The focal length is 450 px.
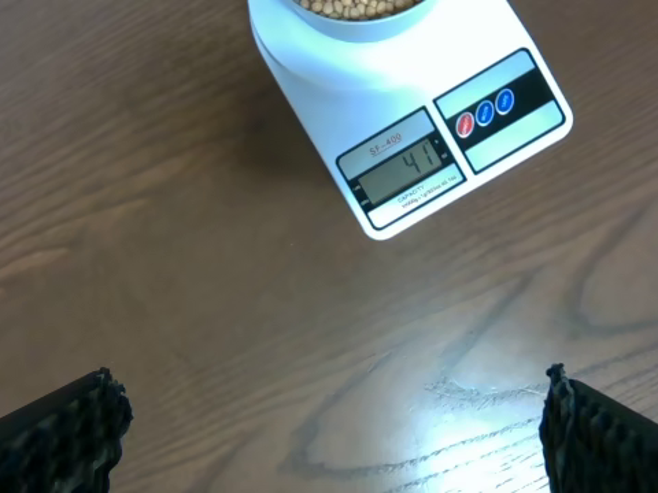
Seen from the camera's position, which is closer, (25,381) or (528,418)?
(528,418)

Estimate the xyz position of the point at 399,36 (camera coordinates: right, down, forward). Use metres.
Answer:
(0.042, -0.126, 0.264)

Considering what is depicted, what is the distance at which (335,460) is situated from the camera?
0.978 ft

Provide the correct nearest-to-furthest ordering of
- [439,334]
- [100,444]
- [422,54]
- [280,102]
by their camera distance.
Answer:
[100,444] < [422,54] < [439,334] < [280,102]

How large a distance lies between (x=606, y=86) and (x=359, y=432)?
0.926 ft

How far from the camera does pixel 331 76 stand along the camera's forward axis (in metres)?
0.27

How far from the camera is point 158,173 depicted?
324mm

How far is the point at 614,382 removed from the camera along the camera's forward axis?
27.9 cm

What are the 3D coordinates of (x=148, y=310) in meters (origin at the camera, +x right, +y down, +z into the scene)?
(-0.129, 0.046, 0.319)

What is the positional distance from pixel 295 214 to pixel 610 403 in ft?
0.81

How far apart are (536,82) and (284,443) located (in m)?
0.29

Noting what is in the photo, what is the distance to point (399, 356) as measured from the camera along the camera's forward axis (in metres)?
0.30

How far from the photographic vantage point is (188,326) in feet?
1.03

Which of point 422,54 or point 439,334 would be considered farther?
point 439,334

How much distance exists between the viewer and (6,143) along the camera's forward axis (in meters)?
0.34

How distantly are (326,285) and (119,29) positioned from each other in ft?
0.81

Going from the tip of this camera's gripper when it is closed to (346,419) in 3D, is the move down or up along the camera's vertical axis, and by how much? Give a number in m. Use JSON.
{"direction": "down", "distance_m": 0.083}

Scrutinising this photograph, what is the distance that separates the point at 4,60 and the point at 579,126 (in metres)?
0.42

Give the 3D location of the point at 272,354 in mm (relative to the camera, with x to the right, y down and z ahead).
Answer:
(-39, 74, 307)

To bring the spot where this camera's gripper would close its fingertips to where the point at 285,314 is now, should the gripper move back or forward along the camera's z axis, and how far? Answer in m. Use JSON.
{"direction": "forward", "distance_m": 0.212}

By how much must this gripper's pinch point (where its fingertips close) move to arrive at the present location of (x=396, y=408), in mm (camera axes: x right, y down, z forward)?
(44, 74, 200)

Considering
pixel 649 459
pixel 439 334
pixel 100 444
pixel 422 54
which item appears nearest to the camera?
pixel 649 459

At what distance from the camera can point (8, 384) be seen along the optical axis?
0.33m

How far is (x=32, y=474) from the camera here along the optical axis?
0.07 m

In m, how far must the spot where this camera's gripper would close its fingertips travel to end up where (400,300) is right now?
0.21

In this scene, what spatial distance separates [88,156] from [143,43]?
0.307 ft
